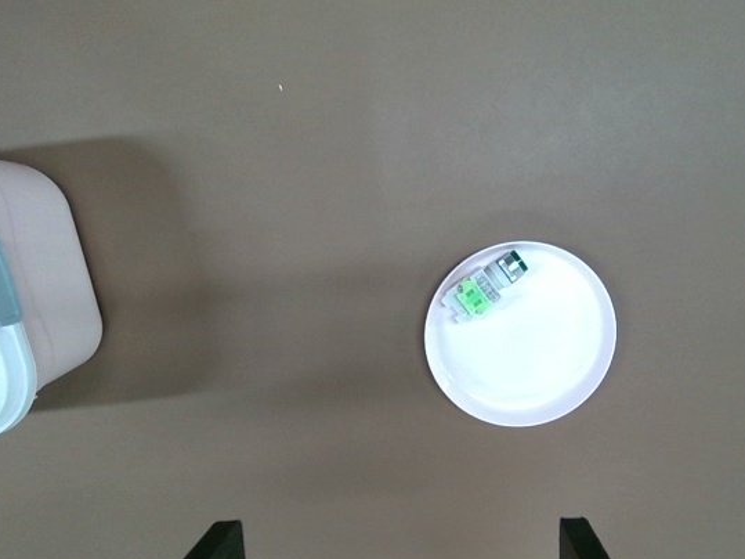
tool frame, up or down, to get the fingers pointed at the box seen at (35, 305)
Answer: up
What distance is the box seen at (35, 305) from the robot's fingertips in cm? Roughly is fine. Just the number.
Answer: 42
